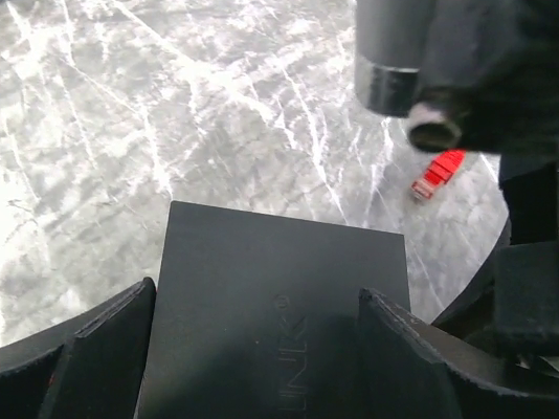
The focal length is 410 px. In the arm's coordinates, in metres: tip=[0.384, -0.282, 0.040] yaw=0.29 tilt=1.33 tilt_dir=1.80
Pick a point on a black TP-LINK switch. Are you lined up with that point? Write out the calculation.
Black TP-LINK switch: pixel (277, 307)
Where the gripper would land if lowered straight down: (259, 295)
Error right in the image ≈ 0.007 m
Error up in the image ≈ -0.004 m
Image right, in the arm's axes = (cos(yaw), sin(yaw)) = (cos(0.29), sin(0.29)) = (0.958, 0.286)
Image up, in the arm's axes = (-sin(yaw), cos(yaw)) = (-0.286, 0.958)
Move = error right × image right + error up × image up = 0.007 × (0.958, 0.286) + (-0.004) × (-0.286, 0.958) = (0.008, -0.002) m
New position = tip + move = (0.384, -0.282) + (0.008, -0.002) = (0.392, -0.284) m
Distance to move = √(0.008² + (-0.002)²) = 0.008 m
Lined up (within 0.02 m)? 0.008 < 0.02, so yes
